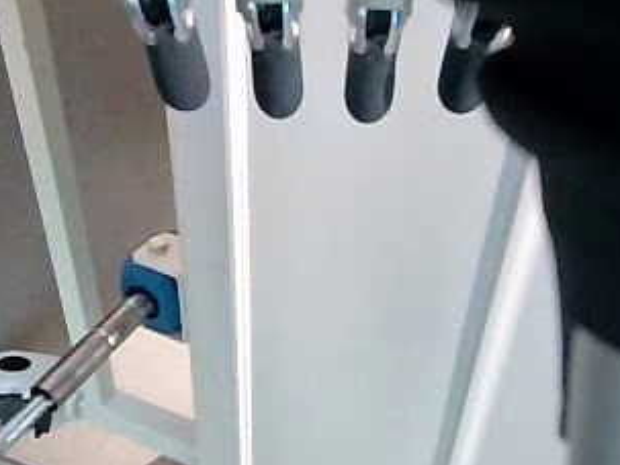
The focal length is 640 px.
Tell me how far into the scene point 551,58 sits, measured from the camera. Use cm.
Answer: Close to 5.6 cm.
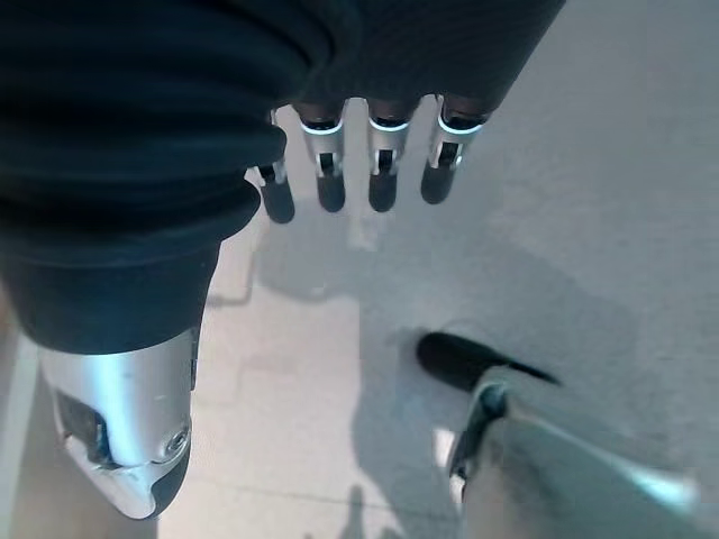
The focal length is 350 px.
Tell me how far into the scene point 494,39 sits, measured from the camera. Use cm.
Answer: Close to 7.5 cm.
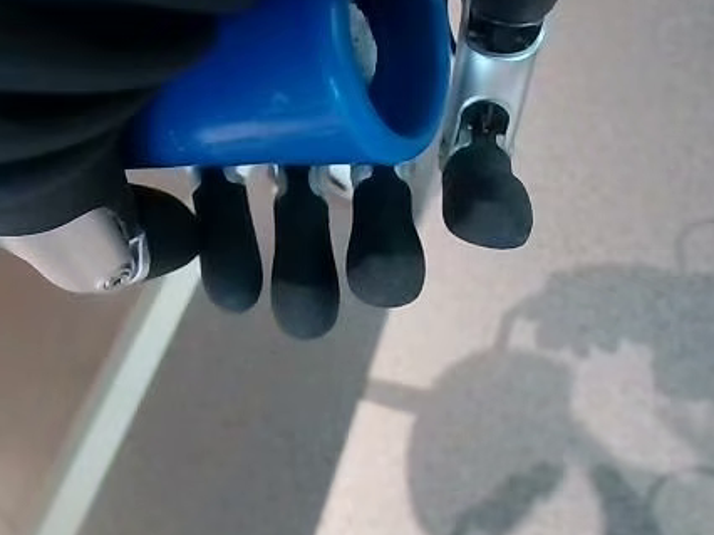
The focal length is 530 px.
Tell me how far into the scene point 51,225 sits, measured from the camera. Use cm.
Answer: Close to 7.0 cm.
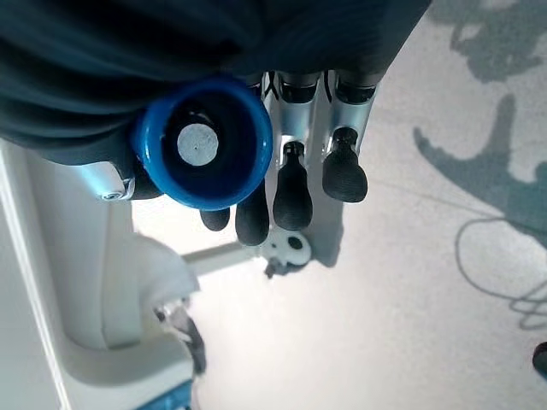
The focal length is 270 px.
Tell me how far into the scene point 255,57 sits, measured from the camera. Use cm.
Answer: Close to 6.5 cm.
